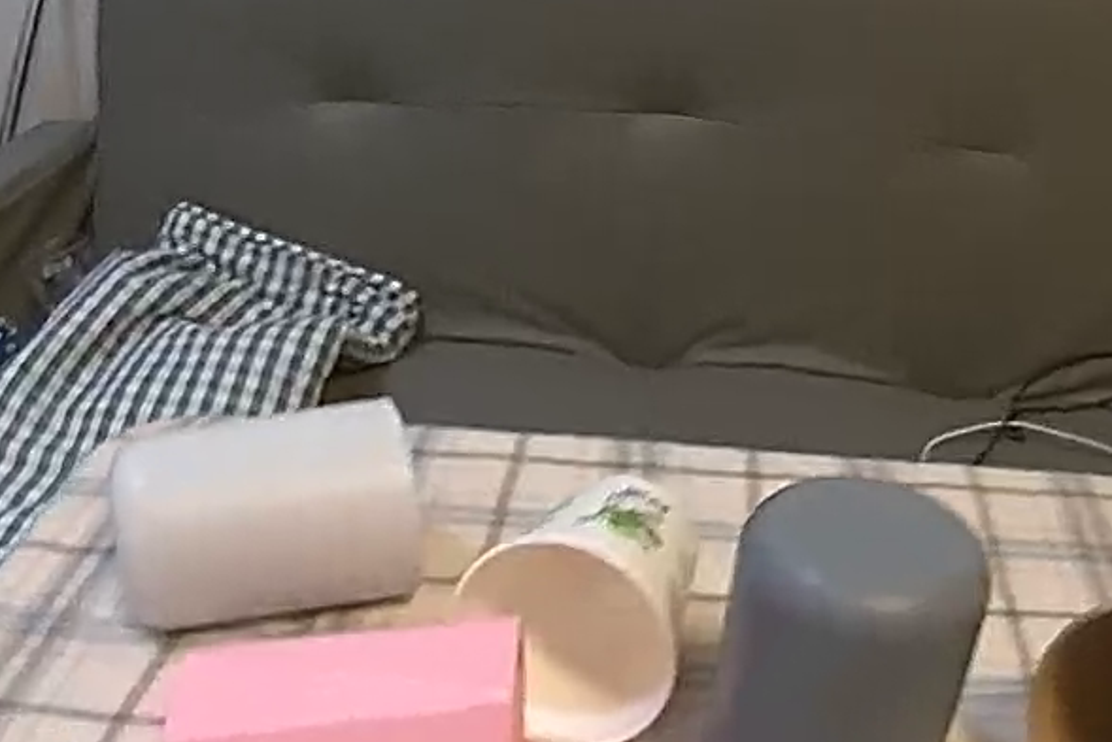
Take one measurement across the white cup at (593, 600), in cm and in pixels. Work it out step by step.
Physical size ≈ 7.0 cm
Edges: (551, 515), (652, 720)
Size in the image = √((652 - 551)² + (720 - 515)²) = 229 px
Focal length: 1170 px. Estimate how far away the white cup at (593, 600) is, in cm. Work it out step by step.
Distance from the camera = focal length · physical size / size in the image = 1170 · 7.0 / 229 = 35.8 cm
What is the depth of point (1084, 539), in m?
0.465
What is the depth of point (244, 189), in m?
1.095
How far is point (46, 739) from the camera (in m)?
0.351
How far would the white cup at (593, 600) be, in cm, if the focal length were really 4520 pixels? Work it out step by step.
Distance from the camera = focal length · physical size / size in the image = 4520 · 7.0 / 229 = 138.2 cm
